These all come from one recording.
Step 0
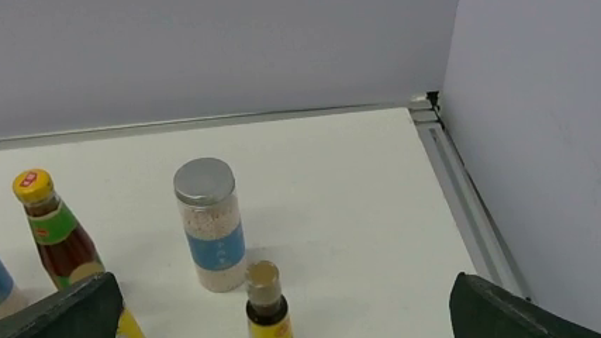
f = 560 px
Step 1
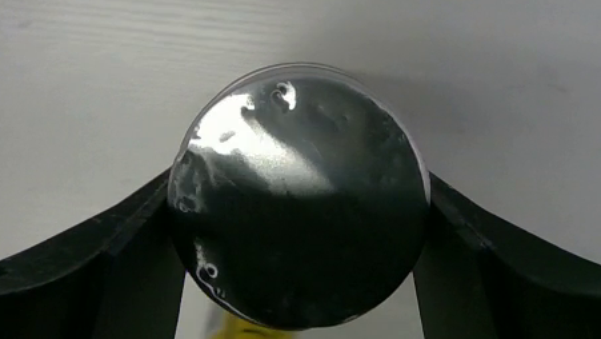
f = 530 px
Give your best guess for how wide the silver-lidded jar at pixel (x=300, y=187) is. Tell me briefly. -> Looks like 53 mm.
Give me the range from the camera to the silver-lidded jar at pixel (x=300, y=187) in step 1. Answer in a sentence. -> It's about 108 mm away.
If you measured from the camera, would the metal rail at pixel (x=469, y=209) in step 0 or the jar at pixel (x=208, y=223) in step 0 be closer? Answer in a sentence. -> The nearer one is the jar.
